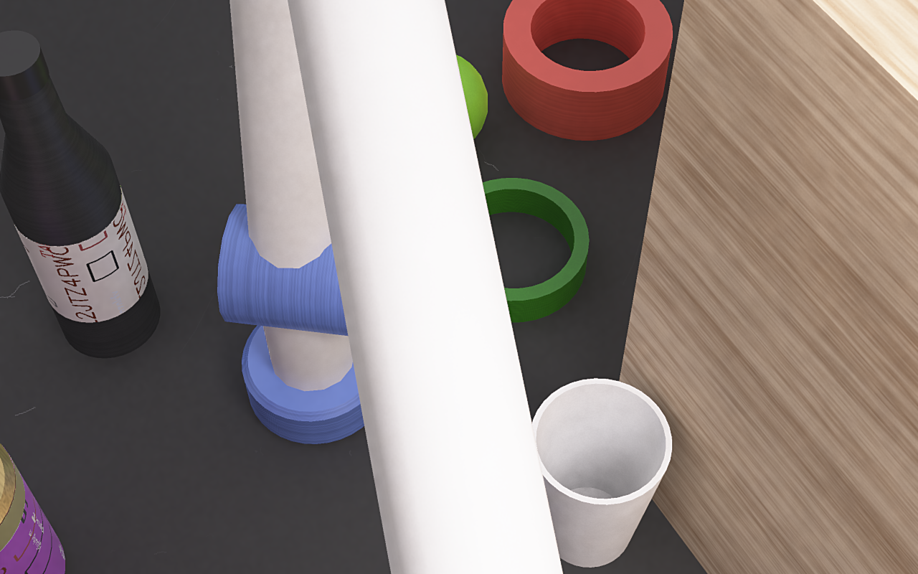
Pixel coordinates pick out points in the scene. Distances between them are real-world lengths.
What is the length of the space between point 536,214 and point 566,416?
0.671ft

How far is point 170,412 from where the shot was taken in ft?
2.700

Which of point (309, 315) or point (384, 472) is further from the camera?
point (309, 315)

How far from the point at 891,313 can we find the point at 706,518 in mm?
263

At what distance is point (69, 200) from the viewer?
2.383 feet

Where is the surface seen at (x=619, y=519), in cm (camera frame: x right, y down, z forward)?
(8.0, 11.6, 70.1)

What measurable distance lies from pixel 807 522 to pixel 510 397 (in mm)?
279

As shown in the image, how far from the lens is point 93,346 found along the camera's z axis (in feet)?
2.733

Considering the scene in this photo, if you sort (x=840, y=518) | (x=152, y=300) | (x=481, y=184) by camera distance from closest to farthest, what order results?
(x=481, y=184), (x=840, y=518), (x=152, y=300)

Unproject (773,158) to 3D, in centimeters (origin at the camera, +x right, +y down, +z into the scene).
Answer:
(11.6, -4.7, 51.6)

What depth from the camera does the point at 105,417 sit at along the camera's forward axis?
822 mm

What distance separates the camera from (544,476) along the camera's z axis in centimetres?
68.6

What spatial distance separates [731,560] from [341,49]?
0.417 metres

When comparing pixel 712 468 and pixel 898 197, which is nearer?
pixel 898 197

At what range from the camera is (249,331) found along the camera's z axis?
2.802ft

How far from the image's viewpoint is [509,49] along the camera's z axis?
0.919m

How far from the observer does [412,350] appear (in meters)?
0.391
